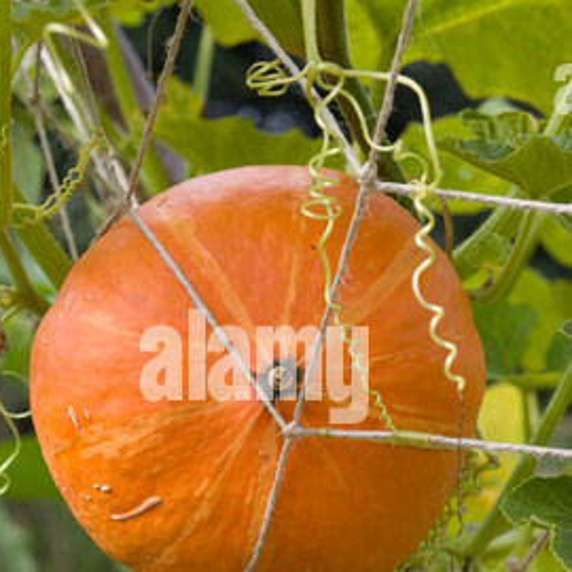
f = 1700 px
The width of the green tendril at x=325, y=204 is 7.3 centimeters.
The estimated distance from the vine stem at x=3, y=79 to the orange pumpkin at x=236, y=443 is 21.2 centimeters.
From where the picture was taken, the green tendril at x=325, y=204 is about 80.1 centimeters away.
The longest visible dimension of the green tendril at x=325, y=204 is 18.6 centimeters.
